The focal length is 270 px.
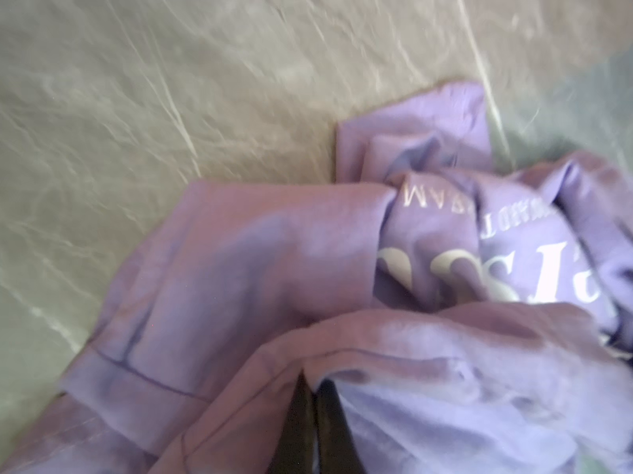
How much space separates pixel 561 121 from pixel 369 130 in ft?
0.549

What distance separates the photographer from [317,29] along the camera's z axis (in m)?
0.152

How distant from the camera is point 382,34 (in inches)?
6.43

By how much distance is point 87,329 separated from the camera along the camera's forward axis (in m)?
0.119

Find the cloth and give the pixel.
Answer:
(274, 267)

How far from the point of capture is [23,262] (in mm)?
113

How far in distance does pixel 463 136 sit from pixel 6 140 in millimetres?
238

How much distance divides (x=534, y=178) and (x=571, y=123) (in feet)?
0.331

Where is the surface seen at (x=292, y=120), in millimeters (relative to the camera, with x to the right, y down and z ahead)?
(-13, -60, 146)

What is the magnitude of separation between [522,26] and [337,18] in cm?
14.9

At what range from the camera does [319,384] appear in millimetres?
82

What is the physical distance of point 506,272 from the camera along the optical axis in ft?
0.415

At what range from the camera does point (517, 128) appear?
0.627ft

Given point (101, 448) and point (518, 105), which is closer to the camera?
point (101, 448)

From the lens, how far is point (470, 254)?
111mm

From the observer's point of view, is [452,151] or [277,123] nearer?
[277,123]

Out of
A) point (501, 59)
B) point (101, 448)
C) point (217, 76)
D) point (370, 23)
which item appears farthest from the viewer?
point (501, 59)

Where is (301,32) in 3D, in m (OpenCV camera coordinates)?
(-0.008, -0.109, 0.149)
